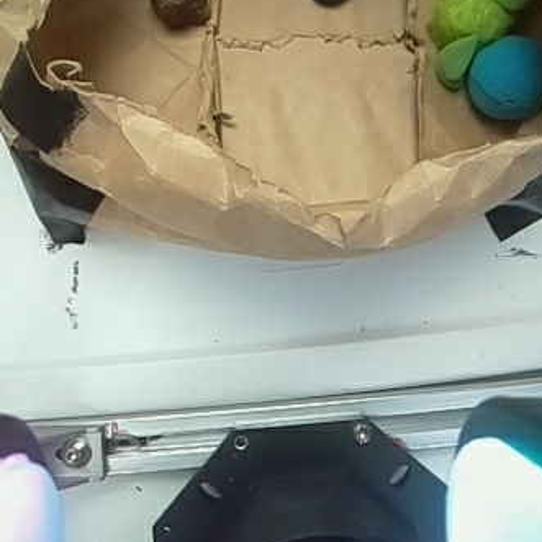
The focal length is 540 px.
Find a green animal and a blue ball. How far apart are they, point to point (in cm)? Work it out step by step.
Green animal: pixel (475, 12), depth ≈ 25.5 cm
Blue ball: pixel (511, 74), depth ≈ 25.3 cm
Gap across the image ≈ 3.5 cm
Depth gap = 25.5 - 25.3 = 0.2 cm
Straight-line distance = sqrt(gap across the image^2 + depth gap^2) = sqrt(3.5^2 + 0.2^2) = 3.5 cm
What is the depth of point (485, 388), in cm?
27.1
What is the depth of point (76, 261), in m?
0.28
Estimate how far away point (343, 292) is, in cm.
27.8
